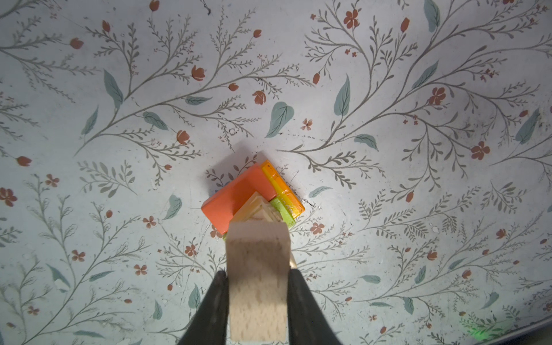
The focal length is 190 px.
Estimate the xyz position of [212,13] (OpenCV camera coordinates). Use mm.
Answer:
(-37, -119, 156)

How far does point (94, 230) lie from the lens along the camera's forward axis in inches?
7.64

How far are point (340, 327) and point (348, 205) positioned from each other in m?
0.154

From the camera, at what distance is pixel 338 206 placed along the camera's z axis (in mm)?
202

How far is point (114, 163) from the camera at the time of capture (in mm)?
180

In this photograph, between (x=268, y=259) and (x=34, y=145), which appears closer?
(x=268, y=259)

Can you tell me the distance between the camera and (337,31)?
16.4 cm

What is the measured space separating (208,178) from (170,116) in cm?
6.2

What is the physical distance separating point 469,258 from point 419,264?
2.36 inches

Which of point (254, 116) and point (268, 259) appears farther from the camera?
point (254, 116)

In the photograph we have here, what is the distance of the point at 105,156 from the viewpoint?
0.178 meters

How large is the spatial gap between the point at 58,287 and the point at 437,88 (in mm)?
426

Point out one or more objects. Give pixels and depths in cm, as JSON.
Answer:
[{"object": "wood block tower", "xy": [253, 194], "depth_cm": 16.0}, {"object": "plain tan block", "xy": [258, 247], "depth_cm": 8.5}]

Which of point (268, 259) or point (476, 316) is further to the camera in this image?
point (476, 316)

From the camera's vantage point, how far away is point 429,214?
0.691 ft

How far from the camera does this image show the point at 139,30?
0.156 meters

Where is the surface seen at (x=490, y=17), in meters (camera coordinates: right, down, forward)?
(0.200, -0.124, 0.168)

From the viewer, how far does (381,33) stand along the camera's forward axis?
0.546 feet
